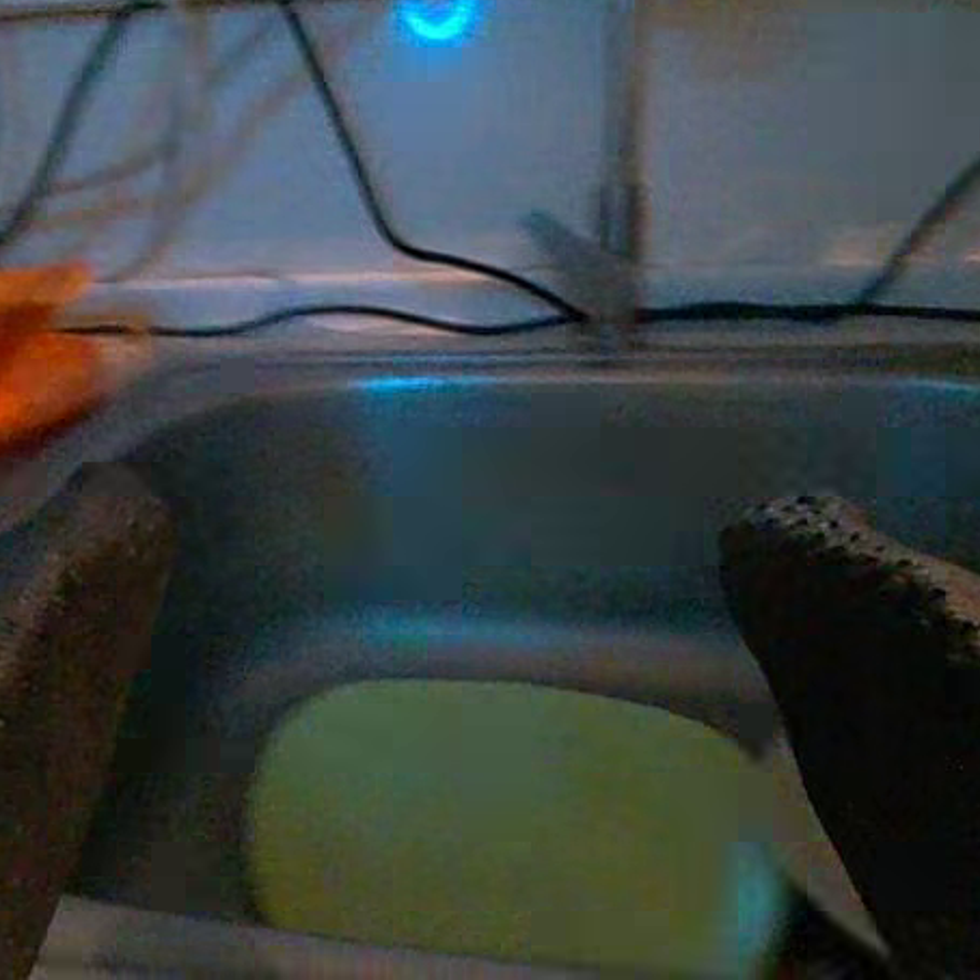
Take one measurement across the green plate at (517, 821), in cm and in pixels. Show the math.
True span ≈ 20.9 cm
Endpoints: (251, 792), (738, 846)
Span in the image = √((738 - 251)² + (846 - 792)²) = 490 px
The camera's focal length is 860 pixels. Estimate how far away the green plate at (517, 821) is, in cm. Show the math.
Depth = focal length × true span / span in the image = 860 × 20.9 / 490 = 36.7 cm
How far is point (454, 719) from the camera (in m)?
0.430
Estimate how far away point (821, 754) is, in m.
0.083
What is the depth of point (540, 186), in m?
0.496
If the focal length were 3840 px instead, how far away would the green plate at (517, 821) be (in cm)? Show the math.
Depth = focal length × true span / span in the image = 3840 × 20.9 / 490 = 163.8 cm
